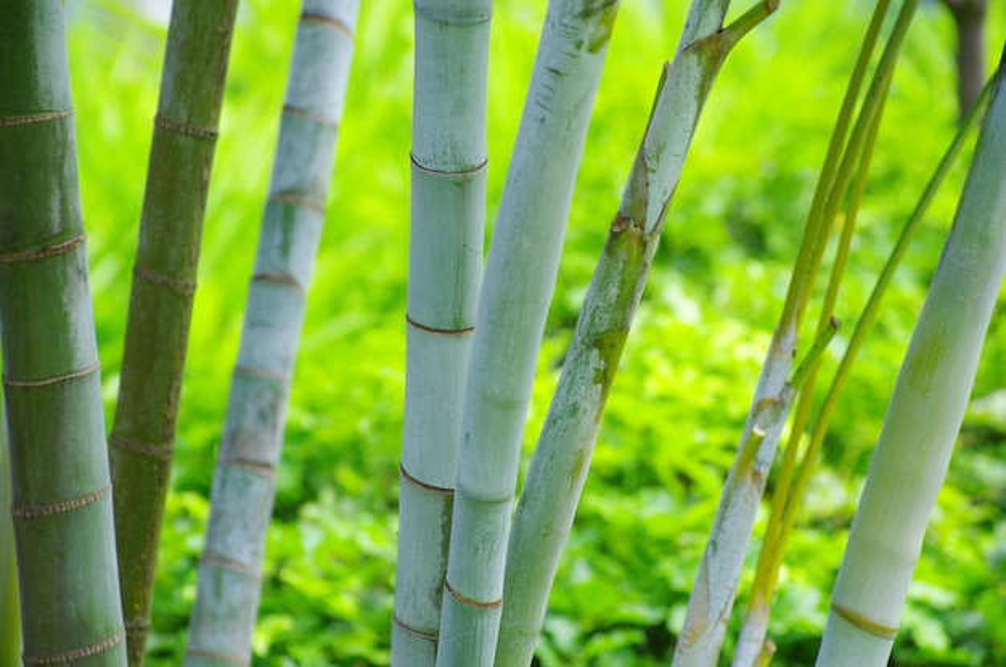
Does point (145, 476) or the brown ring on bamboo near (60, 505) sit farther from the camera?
point (145, 476)
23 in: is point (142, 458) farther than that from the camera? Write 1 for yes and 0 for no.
1
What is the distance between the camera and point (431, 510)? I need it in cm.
115.2
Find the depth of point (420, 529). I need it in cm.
115.6
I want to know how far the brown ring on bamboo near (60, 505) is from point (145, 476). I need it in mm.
232
